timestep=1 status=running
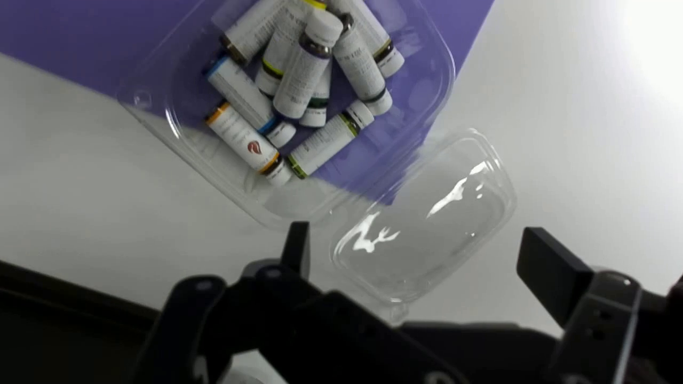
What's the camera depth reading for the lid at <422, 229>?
0.389 metres
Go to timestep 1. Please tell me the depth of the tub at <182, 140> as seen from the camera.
0.312 metres
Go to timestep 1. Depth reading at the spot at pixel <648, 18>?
0.356 metres
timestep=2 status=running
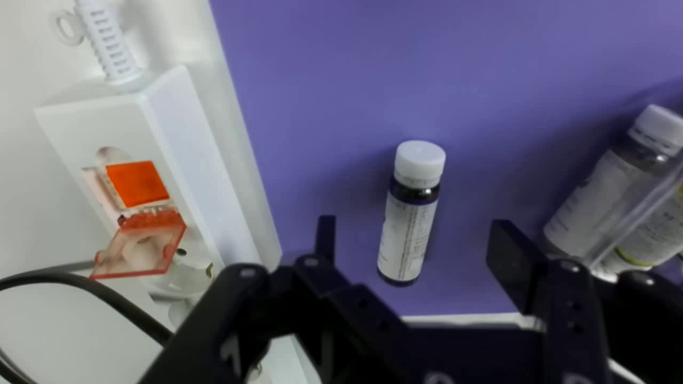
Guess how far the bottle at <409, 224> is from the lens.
0.192 metres
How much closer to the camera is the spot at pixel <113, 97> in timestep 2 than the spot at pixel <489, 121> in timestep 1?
0.218 metres
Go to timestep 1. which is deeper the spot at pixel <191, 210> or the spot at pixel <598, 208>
the spot at pixel <598, 208>
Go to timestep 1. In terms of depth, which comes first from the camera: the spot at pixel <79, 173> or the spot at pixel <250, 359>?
the spot at pixel <79, 173>
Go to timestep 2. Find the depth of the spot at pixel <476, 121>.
0.180 metres
